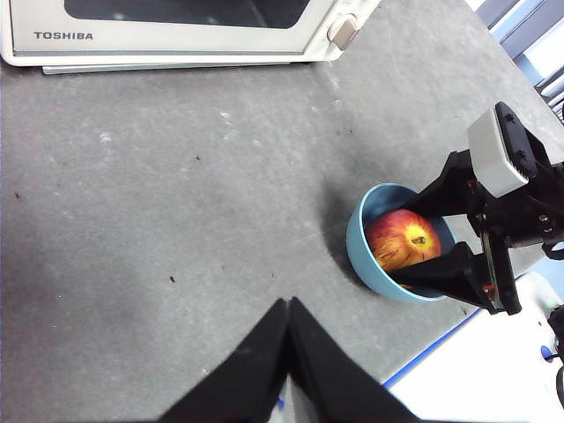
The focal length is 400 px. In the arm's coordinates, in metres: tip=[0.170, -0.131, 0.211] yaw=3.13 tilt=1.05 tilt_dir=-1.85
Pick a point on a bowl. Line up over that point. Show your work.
Bowl: pixel (357, 240)
Going straight down, the gripper lands at: (167, 416)
Gap right in the image ≈ 0.132 m
Gap up in the image ≈ 0.143 m
Image right, in the arm's axes = (cos(yaw), sin(yaw)) = (cos(3.13), sin(3.13)) = (-1.000, 0.012)
Image up, in the arm's axes = (-sin(yaw), cos(yaw)) = (-0.012, -1.000)
Move = gap right · image right + gap up · image up = 0.132 · (-1.000, 0.012) + 0.143 · (-0.012, -1.000) = (-0.134, -0.141) m
New position = tip + move = (0.170, -0.131) + (-0.134, -0.141) = (0.036, -0.272) m
Distance to move = √((-0.134)² + (-0.141)²) = 0.195 m
Already lined up (within 0.02 m)? 0.195 ≥ 0.02, so no
